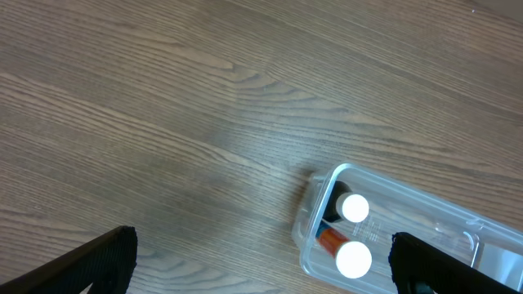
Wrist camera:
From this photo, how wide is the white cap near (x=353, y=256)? 33 millimetres.
